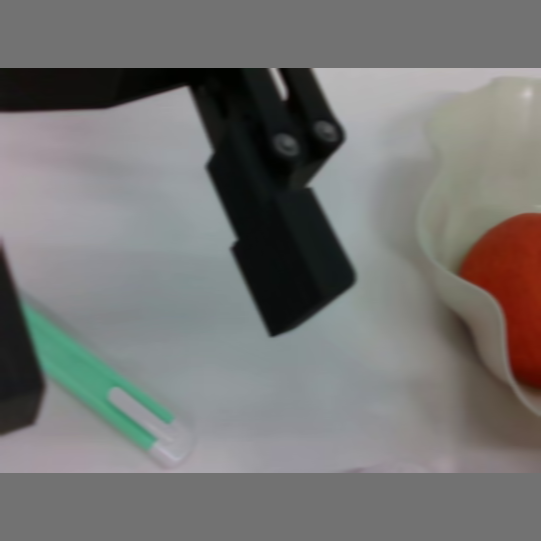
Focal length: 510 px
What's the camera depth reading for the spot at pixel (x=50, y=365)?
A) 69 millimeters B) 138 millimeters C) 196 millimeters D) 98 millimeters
C

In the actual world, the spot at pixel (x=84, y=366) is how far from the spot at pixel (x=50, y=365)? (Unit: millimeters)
12 millimeters

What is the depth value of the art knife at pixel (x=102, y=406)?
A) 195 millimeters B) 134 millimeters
A

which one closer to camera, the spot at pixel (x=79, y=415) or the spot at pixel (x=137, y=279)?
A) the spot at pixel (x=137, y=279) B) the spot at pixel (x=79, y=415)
B

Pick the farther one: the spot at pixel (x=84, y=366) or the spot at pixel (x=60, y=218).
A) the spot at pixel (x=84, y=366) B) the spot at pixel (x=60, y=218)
B

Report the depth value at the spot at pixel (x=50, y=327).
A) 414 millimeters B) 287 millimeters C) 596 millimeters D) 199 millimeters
D

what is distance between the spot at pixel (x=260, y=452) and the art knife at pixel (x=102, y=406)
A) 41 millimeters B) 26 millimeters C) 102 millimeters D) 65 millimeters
D

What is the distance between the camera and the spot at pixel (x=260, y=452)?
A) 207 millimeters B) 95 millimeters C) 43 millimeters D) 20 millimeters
A

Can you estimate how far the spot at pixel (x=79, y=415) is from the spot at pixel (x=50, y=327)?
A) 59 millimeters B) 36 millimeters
B

